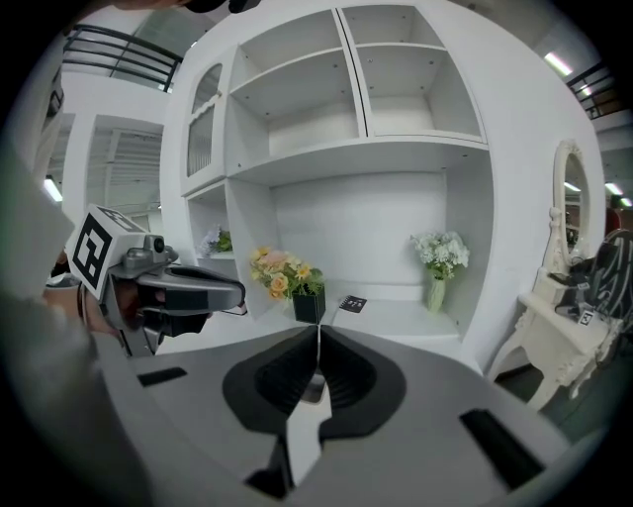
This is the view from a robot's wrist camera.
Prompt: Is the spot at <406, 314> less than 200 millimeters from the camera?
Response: No.

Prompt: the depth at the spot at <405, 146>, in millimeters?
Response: 263 millimeters.

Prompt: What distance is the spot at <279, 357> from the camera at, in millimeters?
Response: 62 millimeters.

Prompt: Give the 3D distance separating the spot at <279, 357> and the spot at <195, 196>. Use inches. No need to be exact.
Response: 27 inches.

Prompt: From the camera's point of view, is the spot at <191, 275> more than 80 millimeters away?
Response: Yes.

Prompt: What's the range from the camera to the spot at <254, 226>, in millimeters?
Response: 529 millimeters.

